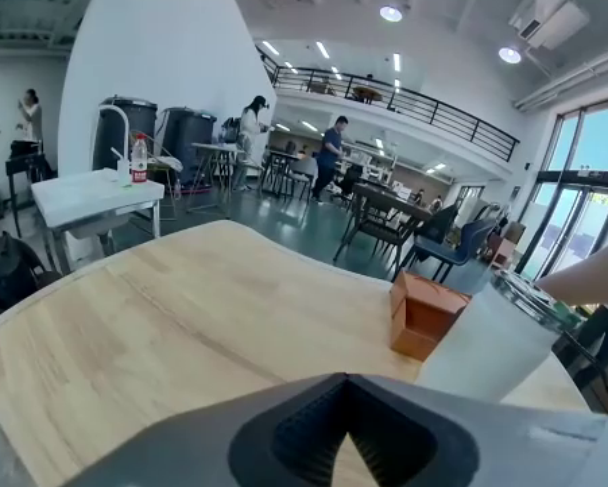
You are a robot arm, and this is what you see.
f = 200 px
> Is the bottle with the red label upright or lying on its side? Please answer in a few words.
It is upright.
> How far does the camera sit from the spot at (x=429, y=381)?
16.7 centimetres.
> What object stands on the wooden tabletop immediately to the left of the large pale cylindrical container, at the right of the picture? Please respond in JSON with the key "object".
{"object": "brown box"}
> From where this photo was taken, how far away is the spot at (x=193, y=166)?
247.7 centimetres.
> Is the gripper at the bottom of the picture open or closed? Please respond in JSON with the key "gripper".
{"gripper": "closed"}
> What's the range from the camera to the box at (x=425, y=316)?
38.7 centimetres.
